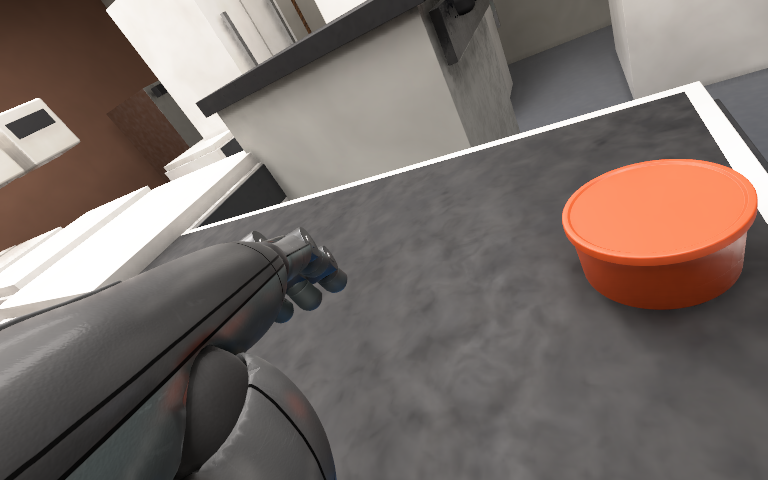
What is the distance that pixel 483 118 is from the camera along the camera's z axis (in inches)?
54.52

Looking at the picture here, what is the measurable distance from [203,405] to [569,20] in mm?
4720

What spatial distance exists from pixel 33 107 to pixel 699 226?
409.6cm

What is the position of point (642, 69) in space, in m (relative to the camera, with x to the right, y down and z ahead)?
(1.521, -1.003, 2.268)

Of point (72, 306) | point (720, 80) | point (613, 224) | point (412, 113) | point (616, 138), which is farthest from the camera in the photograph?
point (720, 80)

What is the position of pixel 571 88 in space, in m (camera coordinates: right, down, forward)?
(1.472, -1.189, 3.026)

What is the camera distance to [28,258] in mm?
2113

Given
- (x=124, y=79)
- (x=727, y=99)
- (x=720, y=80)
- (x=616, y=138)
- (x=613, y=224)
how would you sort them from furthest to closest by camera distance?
(x=124, y=79) → (x=720, y=80) → (x=727, y=99) → (x=616, y=138) → (x=613, y=224)

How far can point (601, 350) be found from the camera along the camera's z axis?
31.7 cm

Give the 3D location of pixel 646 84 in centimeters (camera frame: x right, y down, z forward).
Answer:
(157.4, -93.2, 231.0)

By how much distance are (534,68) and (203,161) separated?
322.3 cm

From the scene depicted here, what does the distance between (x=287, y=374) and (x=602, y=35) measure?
434.5 cm

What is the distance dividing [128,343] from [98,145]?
6.27m

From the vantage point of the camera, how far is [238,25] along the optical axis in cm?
313.1

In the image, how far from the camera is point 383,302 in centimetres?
49.5

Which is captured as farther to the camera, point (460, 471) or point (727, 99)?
point (727, 99)

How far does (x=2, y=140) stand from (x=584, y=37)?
16.564 feet

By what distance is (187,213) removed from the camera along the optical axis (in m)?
1.24

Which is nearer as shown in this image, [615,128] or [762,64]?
[615,128]

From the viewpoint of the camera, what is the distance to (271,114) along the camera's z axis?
4.450 feet

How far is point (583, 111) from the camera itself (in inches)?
104.39

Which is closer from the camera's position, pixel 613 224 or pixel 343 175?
pixel 613 224

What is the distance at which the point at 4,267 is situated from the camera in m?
2.40
